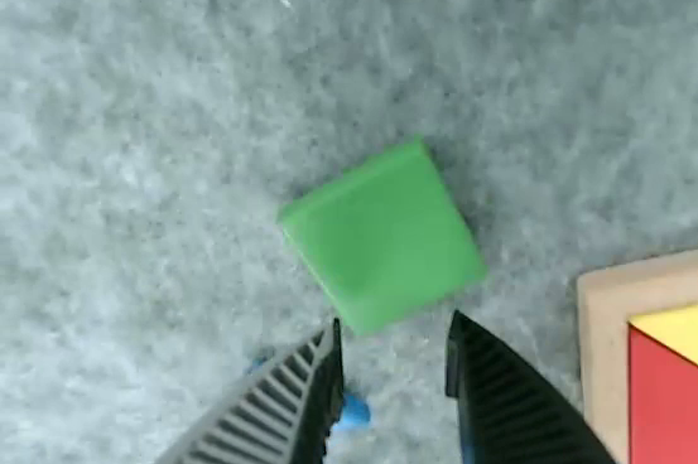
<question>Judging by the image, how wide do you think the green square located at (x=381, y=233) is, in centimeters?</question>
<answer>approximately 3.8 centimeters</answer>
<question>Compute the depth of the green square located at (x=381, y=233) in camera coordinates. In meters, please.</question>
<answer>approximately 0.133 meters</answer>
